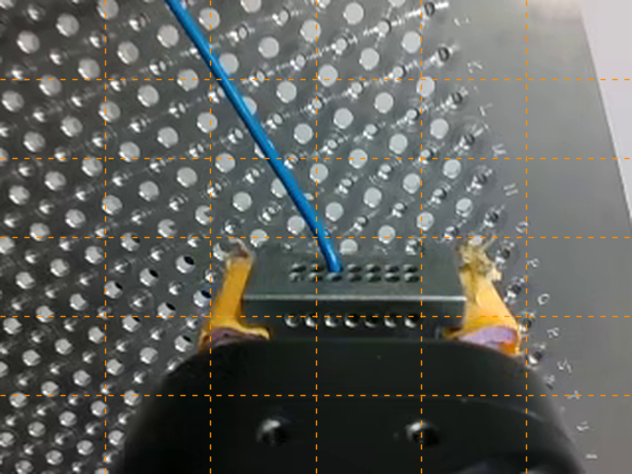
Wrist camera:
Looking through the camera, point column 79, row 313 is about 32.0 cm away.
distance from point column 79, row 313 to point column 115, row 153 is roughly 8.9 cm
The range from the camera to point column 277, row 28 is 27.5 cm.
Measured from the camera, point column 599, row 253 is 31.4 cm away.
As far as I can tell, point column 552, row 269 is 31.8 cm from the camera.
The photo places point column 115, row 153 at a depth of 29.3 cm.
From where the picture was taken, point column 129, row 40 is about 27.7 cm away.
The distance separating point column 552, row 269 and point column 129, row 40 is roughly 24.1 cm.
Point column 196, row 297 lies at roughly 31.6 cm from the camera.
